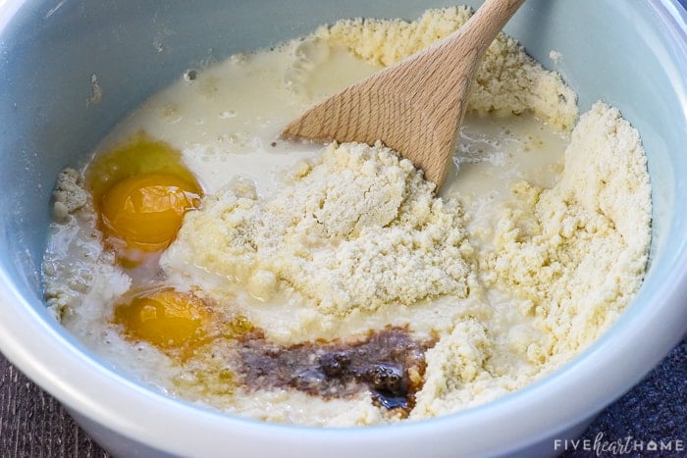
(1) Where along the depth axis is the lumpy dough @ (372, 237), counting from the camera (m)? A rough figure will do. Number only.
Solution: 0.46
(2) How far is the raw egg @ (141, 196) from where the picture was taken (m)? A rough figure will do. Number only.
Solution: 0.48
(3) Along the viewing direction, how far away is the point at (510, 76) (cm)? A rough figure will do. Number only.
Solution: 51
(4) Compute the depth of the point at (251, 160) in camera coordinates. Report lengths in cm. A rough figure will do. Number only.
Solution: 50
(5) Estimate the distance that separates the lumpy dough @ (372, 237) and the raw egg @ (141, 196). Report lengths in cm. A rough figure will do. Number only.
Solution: 9
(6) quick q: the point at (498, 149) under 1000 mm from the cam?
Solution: Yes.
